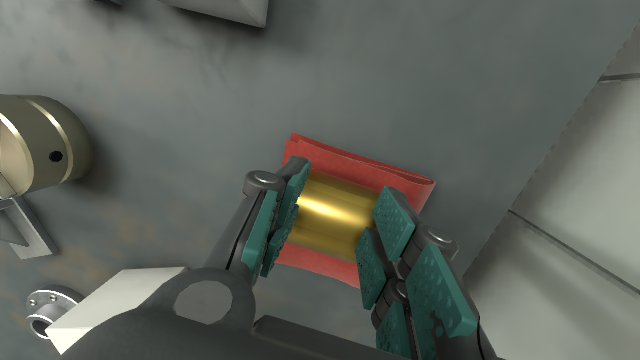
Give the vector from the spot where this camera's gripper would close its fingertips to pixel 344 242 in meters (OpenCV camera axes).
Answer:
(0.009, 0.018, 0.024)

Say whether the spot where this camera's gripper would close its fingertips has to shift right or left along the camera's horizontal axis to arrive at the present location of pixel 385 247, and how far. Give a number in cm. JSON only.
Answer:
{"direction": "right", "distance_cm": 2.3}

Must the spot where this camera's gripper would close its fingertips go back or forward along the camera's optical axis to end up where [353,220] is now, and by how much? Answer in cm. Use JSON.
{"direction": "forward", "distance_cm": 2.2}

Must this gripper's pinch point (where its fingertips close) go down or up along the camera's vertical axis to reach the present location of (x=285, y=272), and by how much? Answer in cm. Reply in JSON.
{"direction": "down", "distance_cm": 7.5}

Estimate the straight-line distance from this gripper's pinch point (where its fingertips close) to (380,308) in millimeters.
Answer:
47

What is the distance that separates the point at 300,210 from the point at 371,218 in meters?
0.048

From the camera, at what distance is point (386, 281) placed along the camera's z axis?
0.359 feet

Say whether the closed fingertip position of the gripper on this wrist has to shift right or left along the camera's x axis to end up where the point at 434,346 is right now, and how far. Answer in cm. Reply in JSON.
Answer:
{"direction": "right", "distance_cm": 2.1}

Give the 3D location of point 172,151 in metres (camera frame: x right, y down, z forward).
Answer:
(-0.135, -0.026, 0.207)

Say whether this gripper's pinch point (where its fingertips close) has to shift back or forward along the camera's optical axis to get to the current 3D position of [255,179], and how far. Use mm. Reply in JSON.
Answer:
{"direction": "back", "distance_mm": 44}

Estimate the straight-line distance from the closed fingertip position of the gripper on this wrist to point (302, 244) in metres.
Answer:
0.045

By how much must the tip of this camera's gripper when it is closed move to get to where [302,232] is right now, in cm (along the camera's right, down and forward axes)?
(-1.9, 1.2, 2.4)

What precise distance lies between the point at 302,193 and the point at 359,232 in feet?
0.150

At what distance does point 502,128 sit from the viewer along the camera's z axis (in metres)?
0.178

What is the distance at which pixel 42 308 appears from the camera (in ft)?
0.875

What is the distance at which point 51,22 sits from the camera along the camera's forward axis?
0.179 metres

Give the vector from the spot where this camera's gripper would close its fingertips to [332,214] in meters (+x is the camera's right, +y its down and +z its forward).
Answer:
(0.001, -0.001, 0.022)

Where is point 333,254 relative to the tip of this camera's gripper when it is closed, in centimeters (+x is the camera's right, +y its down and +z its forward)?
(0.2, 3.0, 3.4)

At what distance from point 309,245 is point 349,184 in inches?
2.05

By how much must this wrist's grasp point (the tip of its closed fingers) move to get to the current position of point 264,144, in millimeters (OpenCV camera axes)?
(-56, -55, 71)
